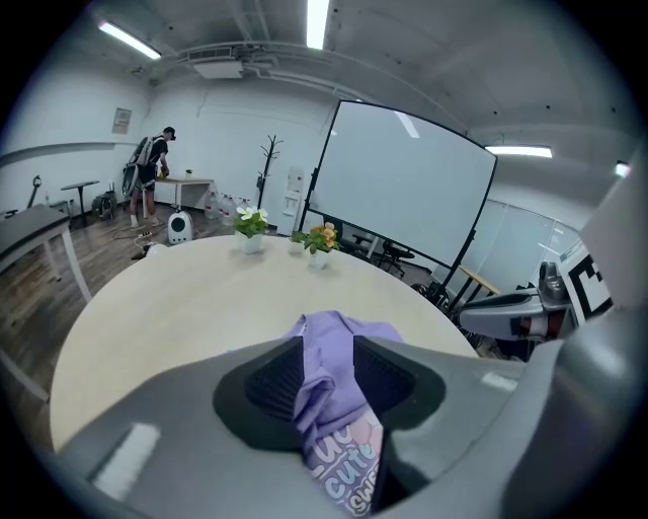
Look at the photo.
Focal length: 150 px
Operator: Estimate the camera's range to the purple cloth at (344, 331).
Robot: approx. 294 mm
